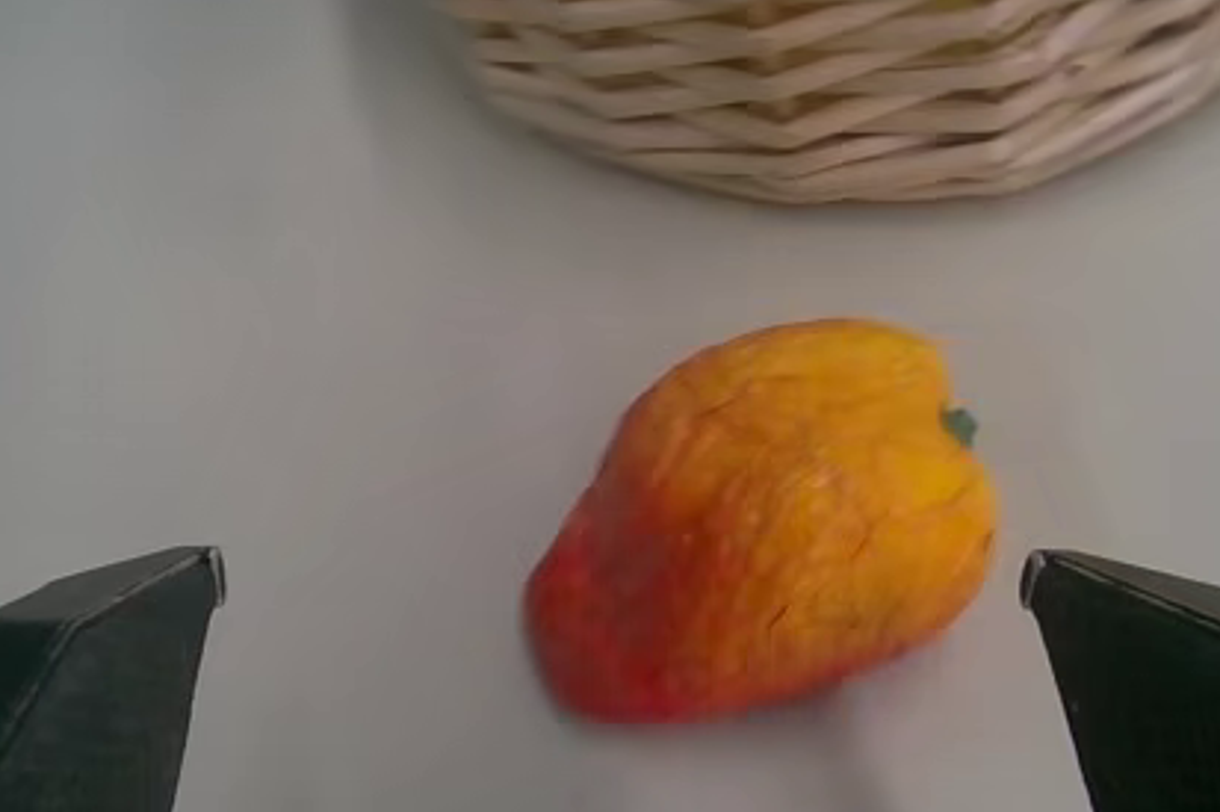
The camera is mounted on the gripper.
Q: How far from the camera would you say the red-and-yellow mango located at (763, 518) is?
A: 14.6 centimeters.
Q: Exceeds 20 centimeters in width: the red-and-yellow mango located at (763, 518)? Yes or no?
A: No.
